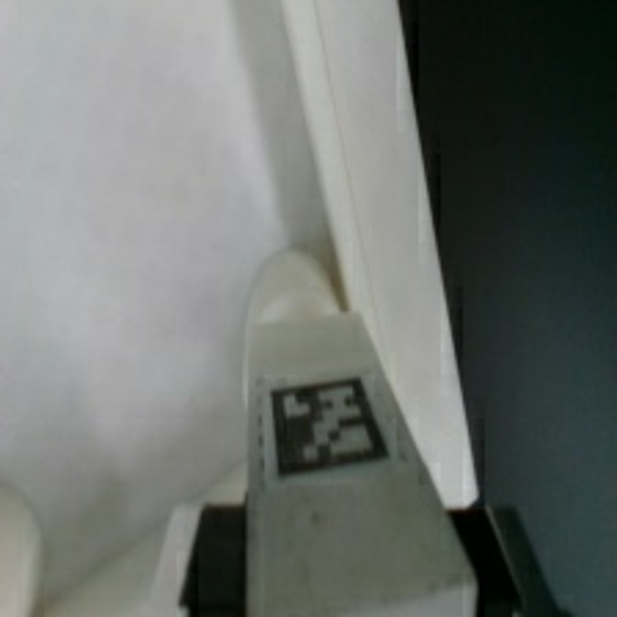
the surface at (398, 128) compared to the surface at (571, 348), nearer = the surface at (398, 128)
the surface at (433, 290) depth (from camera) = 0.129m
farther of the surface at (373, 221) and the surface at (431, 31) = the surface at (431, 31)
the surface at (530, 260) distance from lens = 0.162m
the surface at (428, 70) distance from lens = 0.145m
